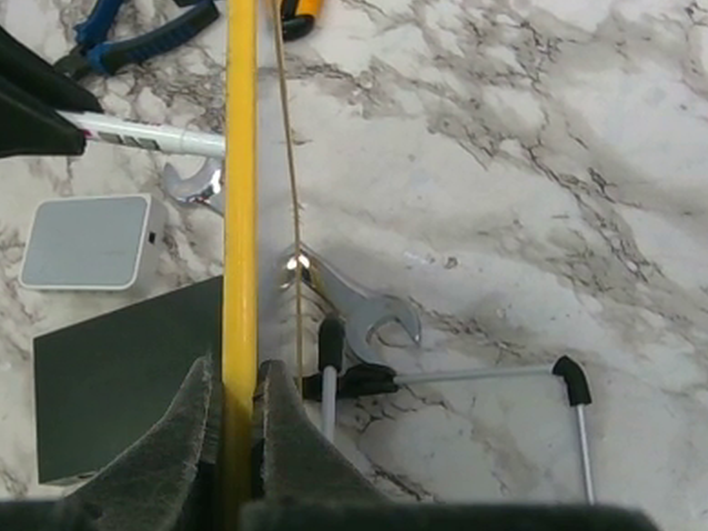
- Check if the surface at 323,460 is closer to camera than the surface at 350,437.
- yes
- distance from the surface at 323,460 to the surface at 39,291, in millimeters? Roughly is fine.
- approx. 480mm
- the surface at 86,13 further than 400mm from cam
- yes
